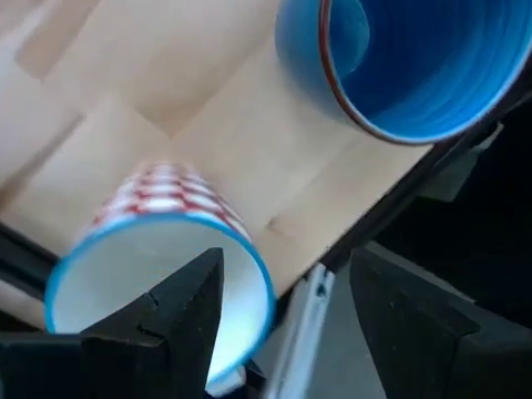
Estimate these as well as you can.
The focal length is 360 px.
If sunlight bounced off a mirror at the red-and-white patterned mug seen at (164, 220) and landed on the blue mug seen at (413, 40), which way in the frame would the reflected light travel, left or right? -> right
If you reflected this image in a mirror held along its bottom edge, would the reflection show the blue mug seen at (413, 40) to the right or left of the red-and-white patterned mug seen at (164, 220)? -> right
